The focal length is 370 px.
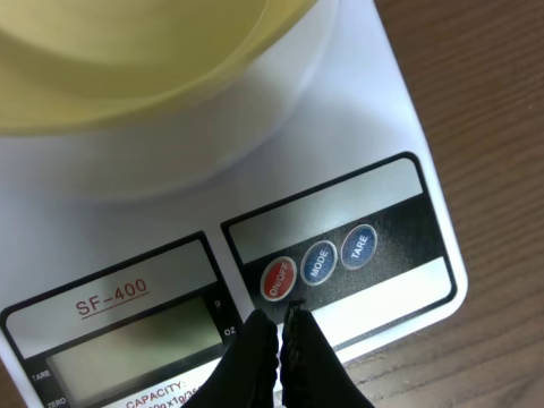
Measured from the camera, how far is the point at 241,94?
107 mm

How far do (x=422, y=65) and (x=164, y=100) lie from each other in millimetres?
102

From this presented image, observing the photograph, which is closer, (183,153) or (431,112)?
(183,153)

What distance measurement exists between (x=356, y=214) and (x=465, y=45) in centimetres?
8.6

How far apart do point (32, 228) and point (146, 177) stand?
3.9 cm

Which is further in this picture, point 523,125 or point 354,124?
point 523,125

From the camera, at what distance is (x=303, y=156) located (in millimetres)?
117

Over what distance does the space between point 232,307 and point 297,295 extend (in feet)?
0.07

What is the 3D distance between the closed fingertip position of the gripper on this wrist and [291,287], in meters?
0.03

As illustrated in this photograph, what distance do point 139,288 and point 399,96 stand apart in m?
0.10

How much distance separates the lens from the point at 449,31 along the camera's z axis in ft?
0.47

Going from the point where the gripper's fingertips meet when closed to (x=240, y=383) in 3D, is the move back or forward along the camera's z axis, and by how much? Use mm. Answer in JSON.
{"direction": "back", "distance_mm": 35}

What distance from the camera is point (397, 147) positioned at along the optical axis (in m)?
0.12

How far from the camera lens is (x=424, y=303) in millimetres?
126

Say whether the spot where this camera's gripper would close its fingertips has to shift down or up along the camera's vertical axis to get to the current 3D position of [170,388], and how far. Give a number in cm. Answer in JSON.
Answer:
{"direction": "down", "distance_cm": 2.7}

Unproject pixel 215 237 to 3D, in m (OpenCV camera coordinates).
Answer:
(-0.018, 0.011, 0.117)

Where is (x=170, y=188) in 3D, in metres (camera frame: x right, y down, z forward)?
(-0.031, -0.005, 0.114)

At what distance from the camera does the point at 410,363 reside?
14.2 centimetres

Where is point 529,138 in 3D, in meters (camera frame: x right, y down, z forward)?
(0.104, -0.026, 0.144)

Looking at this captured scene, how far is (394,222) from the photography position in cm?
12.2

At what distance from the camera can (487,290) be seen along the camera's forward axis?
14.4 cm

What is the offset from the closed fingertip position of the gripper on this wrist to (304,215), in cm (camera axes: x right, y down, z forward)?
(0.8, -3.0, 2.4)

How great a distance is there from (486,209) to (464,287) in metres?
0.04

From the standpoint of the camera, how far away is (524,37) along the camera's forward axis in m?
0.14

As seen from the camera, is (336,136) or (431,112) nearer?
(336,136)
